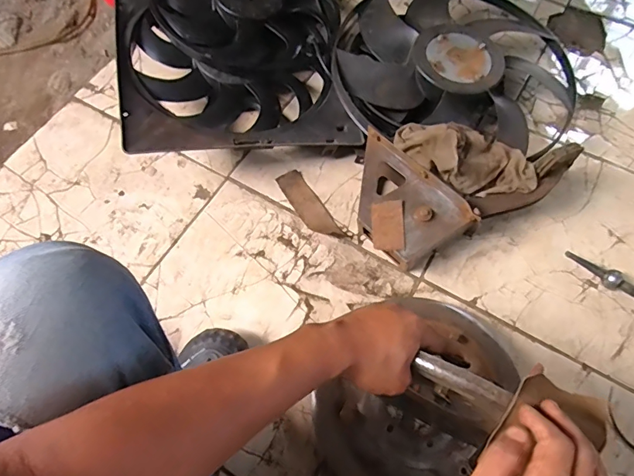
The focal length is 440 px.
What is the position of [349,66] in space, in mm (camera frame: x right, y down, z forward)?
(60, -311, 802)

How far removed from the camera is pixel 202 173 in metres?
0.830

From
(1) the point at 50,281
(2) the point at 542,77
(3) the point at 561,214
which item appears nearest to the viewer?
(1) the point at 50,281

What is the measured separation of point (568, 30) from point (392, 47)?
1.380 feet

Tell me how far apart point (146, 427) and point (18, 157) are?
2.564ft

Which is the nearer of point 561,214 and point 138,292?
point 138,292

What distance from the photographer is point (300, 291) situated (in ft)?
2.437

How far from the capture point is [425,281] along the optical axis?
74.5cm

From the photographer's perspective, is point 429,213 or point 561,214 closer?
point 429,213

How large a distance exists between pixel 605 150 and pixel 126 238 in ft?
2.942

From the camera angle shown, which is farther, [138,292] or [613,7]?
[613,7]

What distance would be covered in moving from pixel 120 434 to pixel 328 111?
0.709 metres

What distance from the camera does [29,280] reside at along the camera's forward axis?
0.888ft

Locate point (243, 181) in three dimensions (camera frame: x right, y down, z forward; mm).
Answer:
(-138, -106, 826)

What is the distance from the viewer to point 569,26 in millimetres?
950

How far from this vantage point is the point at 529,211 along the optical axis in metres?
0.785

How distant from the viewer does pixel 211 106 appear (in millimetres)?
816

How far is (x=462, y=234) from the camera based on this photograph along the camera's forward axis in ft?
2.492

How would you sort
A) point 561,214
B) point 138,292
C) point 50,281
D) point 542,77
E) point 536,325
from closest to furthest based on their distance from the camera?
point 50,281 < point 138,292 < point 536,325 < point 561,214 < point 542,77

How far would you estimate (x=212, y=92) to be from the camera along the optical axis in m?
0.825

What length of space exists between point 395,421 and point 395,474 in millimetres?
68

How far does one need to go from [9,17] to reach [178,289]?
0.775 m

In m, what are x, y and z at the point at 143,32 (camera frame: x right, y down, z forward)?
(-0.320, -0.378, 0.814)
